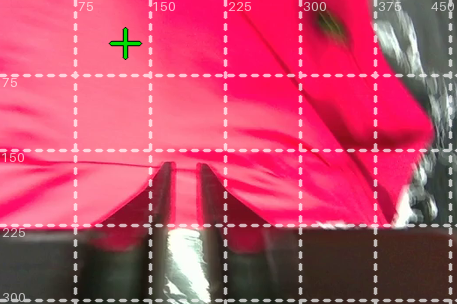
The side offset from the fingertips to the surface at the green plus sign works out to 3.5 cm to the left.
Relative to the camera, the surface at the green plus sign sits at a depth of 19.8 cm.
